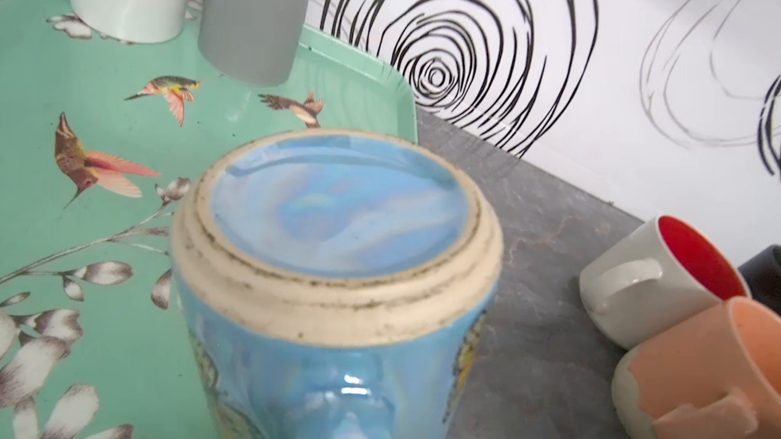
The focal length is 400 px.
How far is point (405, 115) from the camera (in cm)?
39.7
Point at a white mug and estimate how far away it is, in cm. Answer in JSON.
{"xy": [665, 273], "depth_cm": 28.9}
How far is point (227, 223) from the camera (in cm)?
9.1
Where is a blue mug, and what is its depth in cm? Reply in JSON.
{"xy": [336, 239], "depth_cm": 8.9}
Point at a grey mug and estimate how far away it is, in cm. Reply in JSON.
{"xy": [256, 0], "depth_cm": 29.6}
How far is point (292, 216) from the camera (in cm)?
9.5
